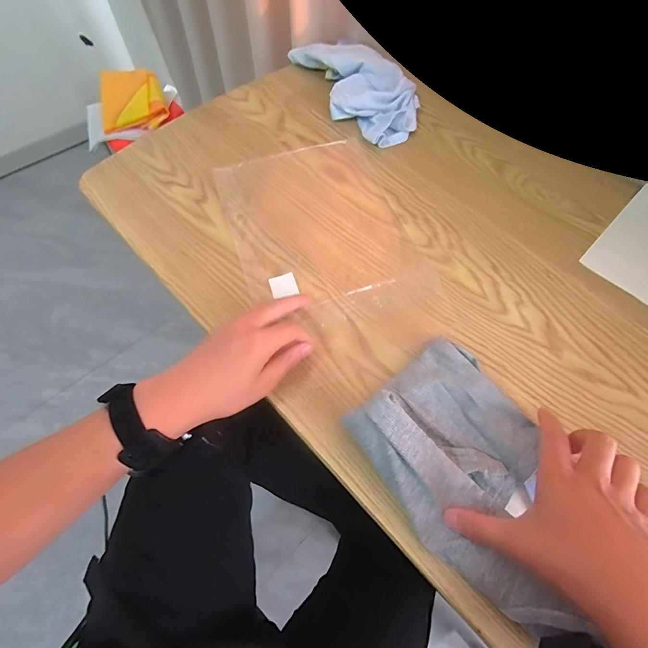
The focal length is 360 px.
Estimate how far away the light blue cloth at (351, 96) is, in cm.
60.1
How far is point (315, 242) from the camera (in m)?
0.46
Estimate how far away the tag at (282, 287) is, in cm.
42.4
